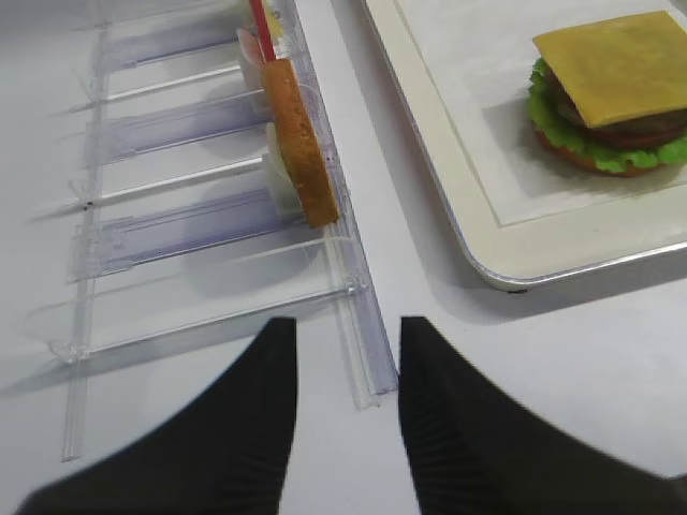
Determine whether point (672,205) is positioned at a distance of less than 5 inches from the camera. Answer: No
Which has the larger depth value, point (414,124) or point (386,23)? Answer in a sentence. Answer: Between point (414,124) and point (386,23), the object deeper in the scene is point (386,23).
Estimate how far point (220,291) lies from point (332,329) in the physical scene. Report lengths in inches. Answer in a sentence. Answer: The straight-line distance between point (332,329) and point (220,291) is 3.0 inches.
Depth reading at point (332,329)? Report lengths in inches. Answer in a sentence. Answer: Seen from the camera, point (332,329) lies at a depth of 11.9 inches.
Depth to point (220,291), please. Report lengths in inches. Answer in a sentence. Answer: Along the camera's viewing axis, point (220,291) is 12.8 inches out.
Guess how far point (39,326) is from the lens. Report lengths in inches. Answer in a sentence. Answer: From the look of it, point (39,326) is 12.8 inches from the camera.
Range to point (347,481)? Report lengths in inches. Answer in a sentence. Answer: Looking through the camera, point (347,481) is about 10.1 inches away.
